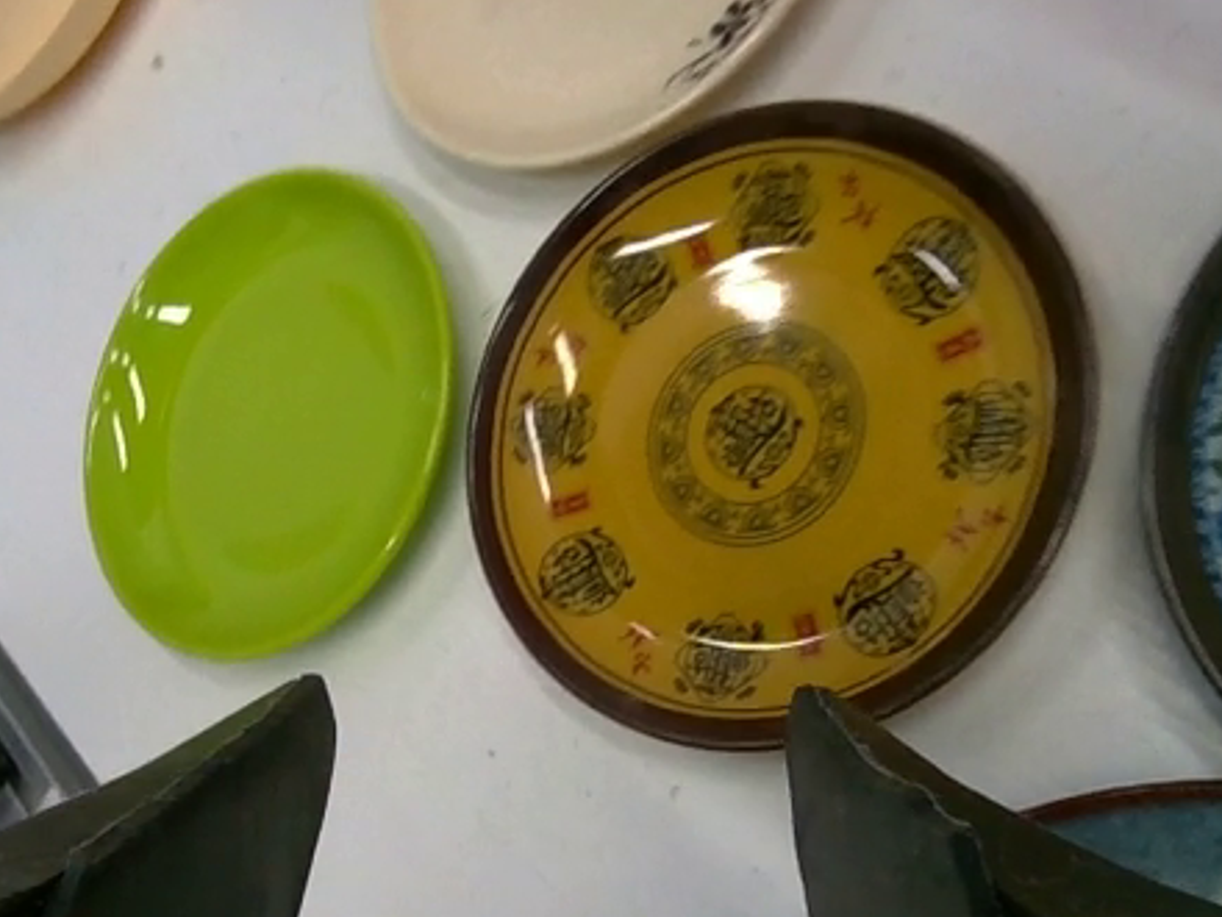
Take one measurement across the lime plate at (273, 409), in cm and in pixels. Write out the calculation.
Real size ≈ 15.0 cm
Opposite edges: (240, 658), (301, 170)
Size in the image = sqrt((301 - 240)^2 + (658 - 170)^2) = 492 px
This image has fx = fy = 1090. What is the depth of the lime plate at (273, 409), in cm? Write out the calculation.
Depth = focal length * real size / size in the image = 1090 * 15.0 / 492 = 33.2 cm
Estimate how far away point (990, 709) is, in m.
0.230
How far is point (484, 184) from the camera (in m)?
0.317
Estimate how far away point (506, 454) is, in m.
0.286
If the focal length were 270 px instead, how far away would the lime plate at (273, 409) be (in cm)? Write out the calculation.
Depth = focal length * real size / size in the image = 270 * 15.0 / 492 = 8.2 cm
